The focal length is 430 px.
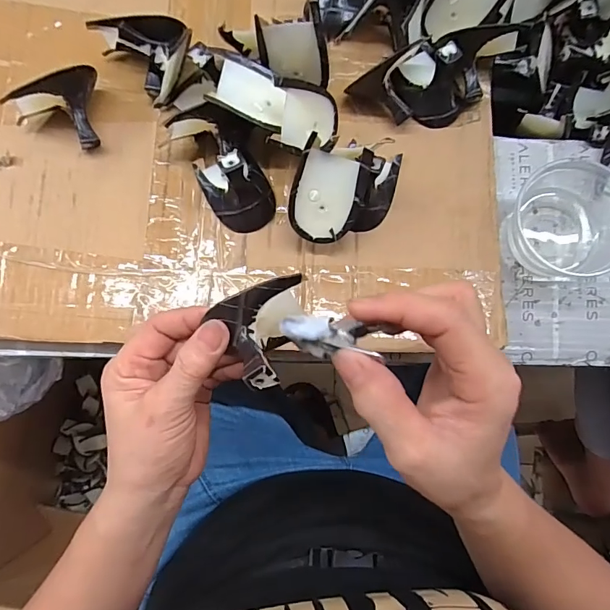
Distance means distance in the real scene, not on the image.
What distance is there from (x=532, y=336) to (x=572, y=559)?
0.543 feet

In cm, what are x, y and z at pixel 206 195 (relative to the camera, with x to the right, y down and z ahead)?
(-7.9, -8.8, 35.3)

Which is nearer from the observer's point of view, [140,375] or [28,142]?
[140,375]

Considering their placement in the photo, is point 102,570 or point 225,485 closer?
point 102,570

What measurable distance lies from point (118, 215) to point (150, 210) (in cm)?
2.5

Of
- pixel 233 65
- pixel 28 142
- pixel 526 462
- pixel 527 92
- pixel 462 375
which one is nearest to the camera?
pixel 462 375

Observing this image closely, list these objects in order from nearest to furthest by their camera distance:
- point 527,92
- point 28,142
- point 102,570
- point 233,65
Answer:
point 102,570
point 233,65
point 28,142
point 527,92

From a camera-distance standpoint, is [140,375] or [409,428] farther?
[140,375]

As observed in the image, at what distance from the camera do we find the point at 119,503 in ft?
0.81

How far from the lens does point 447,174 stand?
0.36m

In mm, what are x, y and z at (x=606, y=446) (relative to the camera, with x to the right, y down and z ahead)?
(452, 212, 613)

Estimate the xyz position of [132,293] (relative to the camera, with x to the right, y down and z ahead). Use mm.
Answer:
(-132, -8, 335)

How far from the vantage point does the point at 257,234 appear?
347 mm

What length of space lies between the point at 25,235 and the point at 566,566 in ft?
1.47

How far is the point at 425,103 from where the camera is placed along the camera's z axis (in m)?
0.36

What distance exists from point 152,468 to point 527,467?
914 millimetres

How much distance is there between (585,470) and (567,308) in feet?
2.04

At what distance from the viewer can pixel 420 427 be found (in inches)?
7.64

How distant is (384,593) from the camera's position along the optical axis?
0.23m

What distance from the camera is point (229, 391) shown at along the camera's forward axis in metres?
0.49

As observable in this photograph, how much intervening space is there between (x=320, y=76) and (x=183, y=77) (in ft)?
0.38

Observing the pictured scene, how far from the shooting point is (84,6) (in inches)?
15.47

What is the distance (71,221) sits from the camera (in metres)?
0.35
